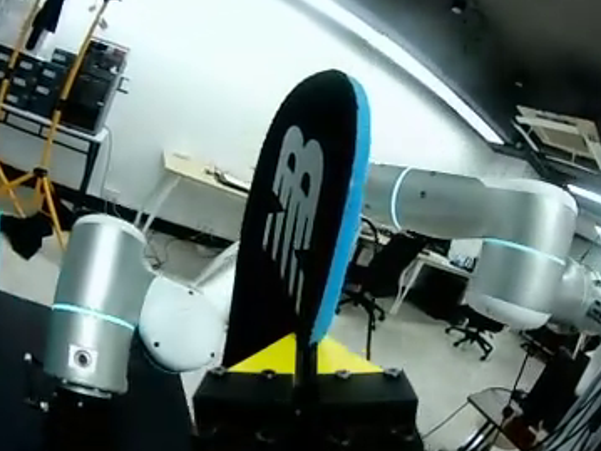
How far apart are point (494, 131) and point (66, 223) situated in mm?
4601

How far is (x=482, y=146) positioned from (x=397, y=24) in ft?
7.515

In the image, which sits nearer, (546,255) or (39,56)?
(546,255)

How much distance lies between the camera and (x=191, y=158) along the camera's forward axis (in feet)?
9.626

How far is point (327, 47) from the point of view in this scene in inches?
119.43

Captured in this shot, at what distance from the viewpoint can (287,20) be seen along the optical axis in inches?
110.37

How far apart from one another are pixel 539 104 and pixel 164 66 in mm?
4254

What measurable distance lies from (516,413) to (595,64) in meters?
3.243

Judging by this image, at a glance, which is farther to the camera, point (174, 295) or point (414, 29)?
point (414, 29)

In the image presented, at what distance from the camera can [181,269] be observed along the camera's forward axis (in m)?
2.698

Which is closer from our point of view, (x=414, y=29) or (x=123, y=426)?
(x=123, y=426)

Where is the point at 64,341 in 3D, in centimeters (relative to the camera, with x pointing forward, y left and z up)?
(27.4, 22.9, -11.6)

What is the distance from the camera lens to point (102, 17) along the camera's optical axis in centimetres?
169.0

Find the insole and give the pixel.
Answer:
[298,218]

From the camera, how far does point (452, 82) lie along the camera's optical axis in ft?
10.815

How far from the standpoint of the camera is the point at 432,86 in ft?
11.061

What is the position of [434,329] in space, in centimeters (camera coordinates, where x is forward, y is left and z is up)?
(387.5, -158.8, -125.6)

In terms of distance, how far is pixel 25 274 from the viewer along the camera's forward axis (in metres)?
1.554
